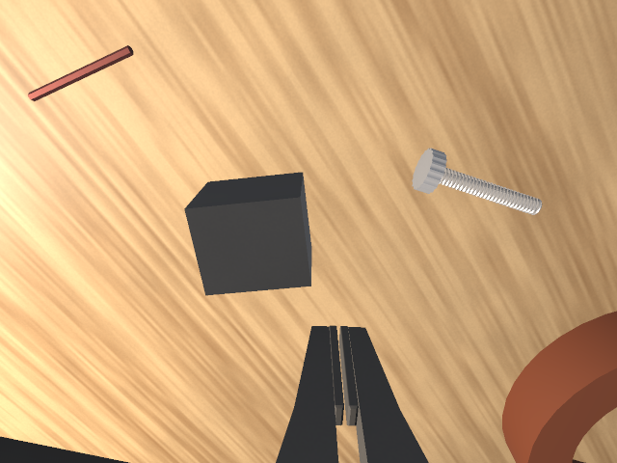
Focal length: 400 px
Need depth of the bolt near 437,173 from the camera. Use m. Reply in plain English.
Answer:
The camera sees the bolt near 437,173 at a depth of 0.127 m.
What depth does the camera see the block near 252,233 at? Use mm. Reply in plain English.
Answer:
In camera coordinates, the block near 252,233 has a depth of 120 mm.
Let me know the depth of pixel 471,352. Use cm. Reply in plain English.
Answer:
Pixel 471,352 is at a depth of 17.2 cm.
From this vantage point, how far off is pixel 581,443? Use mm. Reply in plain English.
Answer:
Pixel 581,443 is at a depth of 193 mm.
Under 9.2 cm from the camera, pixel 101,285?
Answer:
No
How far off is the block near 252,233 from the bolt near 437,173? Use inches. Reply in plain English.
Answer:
Going straight from the bolt near 437,173 to the block near 252,233 covers 2.4 in.
